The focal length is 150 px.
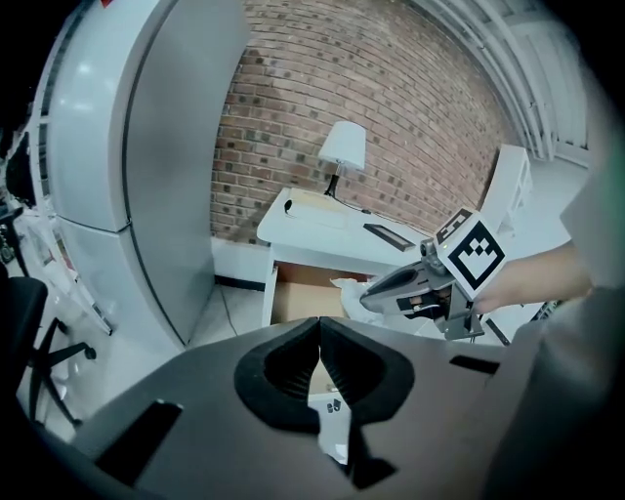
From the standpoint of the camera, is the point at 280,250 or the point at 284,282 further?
the point at 284,282

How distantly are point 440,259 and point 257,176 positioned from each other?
32.59 inches

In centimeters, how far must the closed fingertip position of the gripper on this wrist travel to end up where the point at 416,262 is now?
18.6

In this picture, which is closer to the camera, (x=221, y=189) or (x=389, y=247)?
(x=389, y=247)

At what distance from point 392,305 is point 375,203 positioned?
2.768ft

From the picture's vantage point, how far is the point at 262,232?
0.247 metres

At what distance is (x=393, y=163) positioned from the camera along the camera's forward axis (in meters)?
0.760

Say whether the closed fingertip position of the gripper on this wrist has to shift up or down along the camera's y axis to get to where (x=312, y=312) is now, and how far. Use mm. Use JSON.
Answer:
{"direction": "down", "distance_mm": 148}

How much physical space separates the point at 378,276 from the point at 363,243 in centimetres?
14.2

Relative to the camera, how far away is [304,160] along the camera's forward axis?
0.705 metres

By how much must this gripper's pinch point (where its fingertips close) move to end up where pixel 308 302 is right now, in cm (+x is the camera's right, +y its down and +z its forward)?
(-2.9, 11.9, 33.8)

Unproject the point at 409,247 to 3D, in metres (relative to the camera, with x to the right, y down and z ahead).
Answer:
(0.284, -0.001, 0.397)

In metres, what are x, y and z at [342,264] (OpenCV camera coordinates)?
(0.070, 0.042, 0.369)

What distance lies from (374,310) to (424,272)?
8.7 centimetres

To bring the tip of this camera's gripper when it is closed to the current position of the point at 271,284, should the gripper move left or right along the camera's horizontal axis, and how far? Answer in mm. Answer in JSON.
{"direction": "left", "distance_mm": 112}

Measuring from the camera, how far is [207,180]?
58.4cm

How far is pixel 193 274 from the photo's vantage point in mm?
612

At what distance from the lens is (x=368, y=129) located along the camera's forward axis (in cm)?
65.0

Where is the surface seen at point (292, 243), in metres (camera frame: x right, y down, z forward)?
(-0.039, -0.007, 0.257)

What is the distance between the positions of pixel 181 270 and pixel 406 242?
0.862 metres

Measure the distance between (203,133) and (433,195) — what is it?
1.421m

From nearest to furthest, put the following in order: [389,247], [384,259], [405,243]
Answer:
[384,259]
[389,247]
[405,243]

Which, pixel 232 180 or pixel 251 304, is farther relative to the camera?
pixel 251 304

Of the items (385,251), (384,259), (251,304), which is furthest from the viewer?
(251,304)

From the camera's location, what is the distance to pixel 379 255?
31.3 centimetres

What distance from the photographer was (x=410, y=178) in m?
0.818

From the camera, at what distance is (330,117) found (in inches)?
23.81
